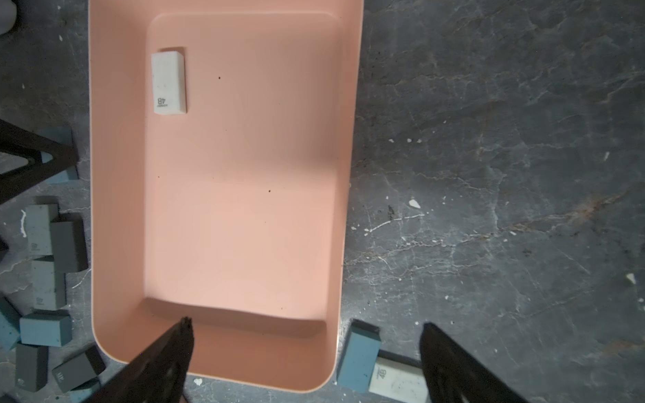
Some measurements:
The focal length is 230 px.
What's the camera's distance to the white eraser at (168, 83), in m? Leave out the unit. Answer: 0.183
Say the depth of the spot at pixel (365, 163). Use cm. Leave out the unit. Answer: 19.0
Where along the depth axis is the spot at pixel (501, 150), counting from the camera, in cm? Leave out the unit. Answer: 18.7
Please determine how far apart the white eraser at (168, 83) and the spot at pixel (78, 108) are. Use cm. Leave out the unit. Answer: 10.0
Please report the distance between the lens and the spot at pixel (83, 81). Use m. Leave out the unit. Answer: 0.198
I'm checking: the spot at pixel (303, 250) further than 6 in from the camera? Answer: yes
